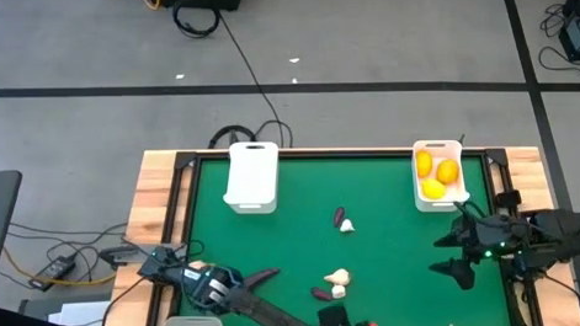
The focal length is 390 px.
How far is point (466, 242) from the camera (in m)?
0.80
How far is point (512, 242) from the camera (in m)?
0.74
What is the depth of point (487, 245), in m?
0.81
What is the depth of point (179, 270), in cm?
82.7
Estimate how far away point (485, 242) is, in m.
0.81
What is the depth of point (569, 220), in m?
0.75
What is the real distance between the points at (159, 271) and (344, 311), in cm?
42.1
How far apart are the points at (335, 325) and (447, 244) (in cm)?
32.5
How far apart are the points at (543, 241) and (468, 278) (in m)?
0.16
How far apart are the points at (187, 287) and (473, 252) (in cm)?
58.4
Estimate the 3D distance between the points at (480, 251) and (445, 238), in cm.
11.2
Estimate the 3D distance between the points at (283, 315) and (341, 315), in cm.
19.5
